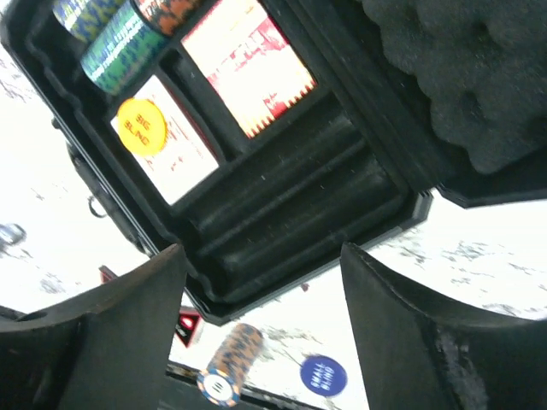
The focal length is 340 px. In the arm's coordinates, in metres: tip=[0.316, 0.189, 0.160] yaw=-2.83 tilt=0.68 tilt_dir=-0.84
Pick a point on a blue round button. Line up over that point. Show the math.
Blue round button: at (323, 376)
Going straight down, the gripper lands at: (321, 191)
Gap right in the image ~ 0.001 m
Gap up in the image ~ -0.194 m
Image right, in the arm's axes = (cos(yaw), sin(yaw)) = (cos(-2.83), sin(-2.83)) = (-0.952, -0.307)
Image up, in the arm's axes = (-sin(yaw), cos(yaw)) = (0.307, -0.952)
Move = gap right * image right + gap up * image up = 0.001 * (-0.952, -0.307) + (-0.194) * (0.307, -0.952) = (-0.061, 0.184) m
Goal = tip + move = (0.316, 0.189) + (-0.061, 0.184) = (0.255, 0.373) m
Length of the move = sqrt((-0.061)**2 + 0.184**2) = 0.194 m
Lined up already (within 0.02 m)? 0.194 >= 0.02, so no
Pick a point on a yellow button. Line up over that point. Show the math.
Yellow button: at (141, 121)
Going straight down, the gripper lands at: (321, 191)
Gap right in the image ~ -0.151 m
Gap up in the image ~ 0.058 m
Image right, in the arm's axes = (cos(yaw), sin(yaw)) = (cos(-2.83), sin(-2.83)) = (-0.952, -0.307)
Image up, in the arm's axes = (-sin(yaw), cos(yaw)) = (0.307, -0.952)
Move = gap right * image right + gap up * image up = -0.151 * (-0.952, -0.307) + 0.058 * (0.307, -0.952) = (0.162, -0.009) m
Goal = tip + move = (0.316, 0.189) + (0.162, -0.009) = (0.478, 0.180) m
Length of the move = sqrt(0.162**2 + (-0.009)**2) = 0.162 m
Lined up already (within 0.02 m)? 0.162 >= 0.02, so no
